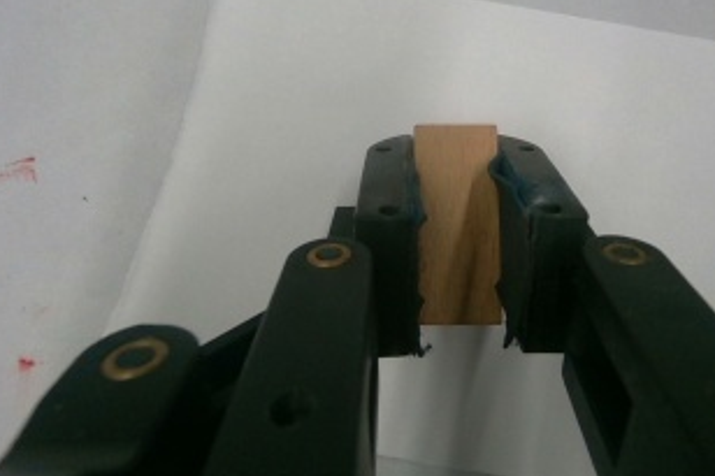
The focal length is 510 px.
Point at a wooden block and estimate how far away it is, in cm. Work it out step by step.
Location: (453, 147)
Endpoints: (454, 125), (460, 325)
Span in pixels = √((460 - 454)² + (325 - 125)²) = 200 px
True span ≈ 3.9 cm
Distance = focal length × true span / span in pixels = 510 × 3.9 / 200 = 9.9 cm
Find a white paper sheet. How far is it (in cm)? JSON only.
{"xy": [692, 128], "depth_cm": 11.3}
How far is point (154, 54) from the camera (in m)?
0.116
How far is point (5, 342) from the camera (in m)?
0.109
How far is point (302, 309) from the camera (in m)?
0.066
